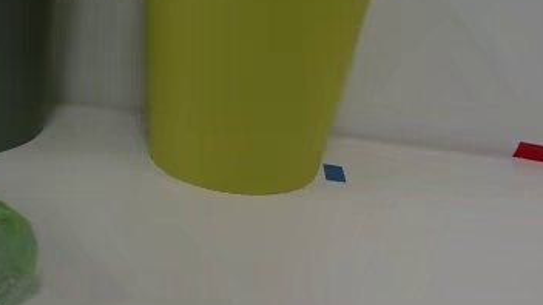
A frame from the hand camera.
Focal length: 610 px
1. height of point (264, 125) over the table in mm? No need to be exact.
63mm.
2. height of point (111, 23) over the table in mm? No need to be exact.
89mm.
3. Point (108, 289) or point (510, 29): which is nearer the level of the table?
Point (108, 289).
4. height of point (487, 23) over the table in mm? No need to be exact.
137mm.
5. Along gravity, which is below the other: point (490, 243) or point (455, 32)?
Point (490, 243).
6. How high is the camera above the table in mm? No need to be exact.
216mm.
